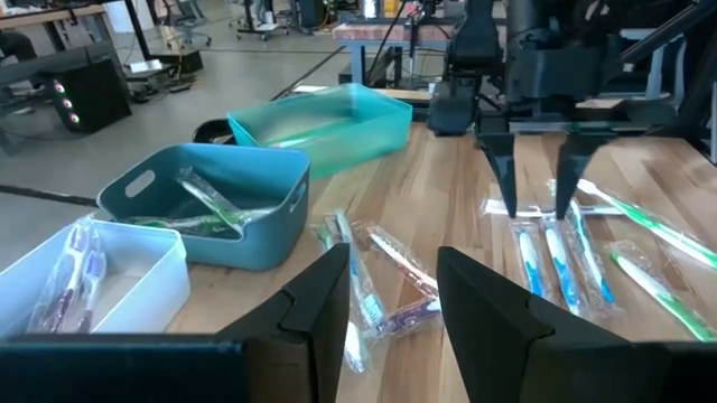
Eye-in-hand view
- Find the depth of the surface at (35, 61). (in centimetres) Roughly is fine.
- Depth: 285cm.
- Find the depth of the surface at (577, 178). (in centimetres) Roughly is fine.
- Depth: 30cm.
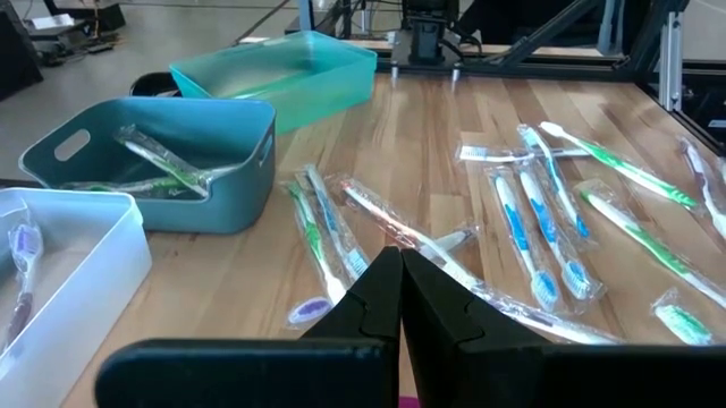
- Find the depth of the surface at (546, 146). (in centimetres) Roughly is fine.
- Depth: 45cm.
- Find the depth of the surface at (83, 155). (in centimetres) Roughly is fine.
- Depth: 37cm.
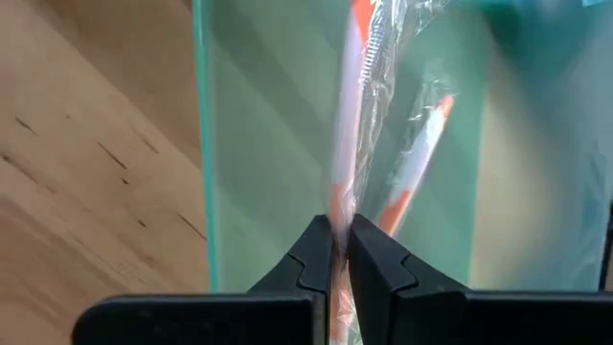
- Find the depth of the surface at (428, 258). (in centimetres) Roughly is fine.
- Depth: 20cm.
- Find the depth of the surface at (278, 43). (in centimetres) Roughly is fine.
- Depth: 15cm.
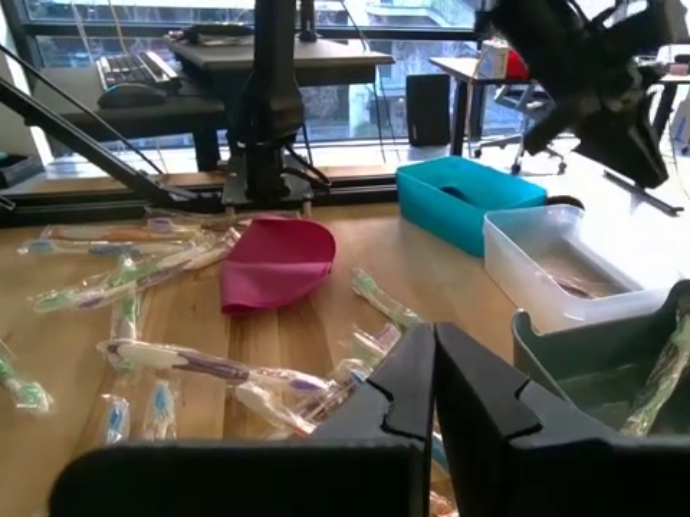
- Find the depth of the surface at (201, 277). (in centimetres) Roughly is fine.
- Depth: 53cm.
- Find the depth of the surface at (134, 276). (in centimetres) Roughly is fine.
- Depth: 52cm.
